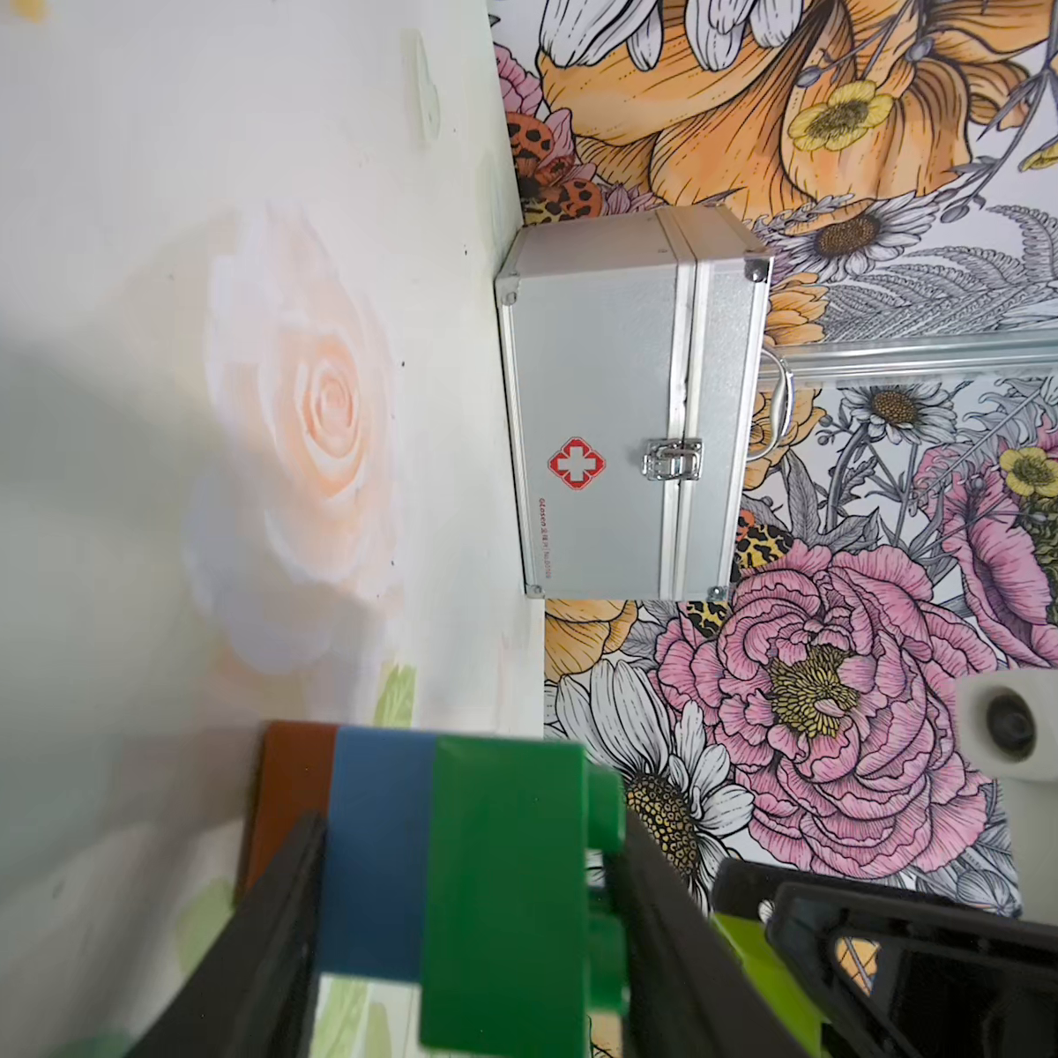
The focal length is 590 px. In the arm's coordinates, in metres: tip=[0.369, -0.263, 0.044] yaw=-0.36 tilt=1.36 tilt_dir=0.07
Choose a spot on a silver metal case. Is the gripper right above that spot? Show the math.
Silver metal case: at (633, 299)
Going straight down, the gripper lands at: (241, 816)
Error right in the picture ≈ 0.290 m
Error up in the picture ≈ 0.160 m
Picture right, in the arm's axes = (cos(yaw), sin(yaw)) = (cos(-0.36), sin(-0.36)) = (0.936, -0.352)
Picture up, in the arm's axes = (-sin(yaw), cos(yaw)) = (0.352, 0.936)
Move = error right × picture right + error up × picture up = 0.290 × (0.936, -0.352) + 0.160 × (0.352, 0.936) = (0.328, 0.048) m
New position = tip + move = (0.369, -0.263) + (0.328, 0.048) = (0.697, -0.215) m
Distance to move = √(0.328² + 0.048²) = 0.331 m
Lined up (within 0.02 m)? 0.331 ≥ 0.02, so no
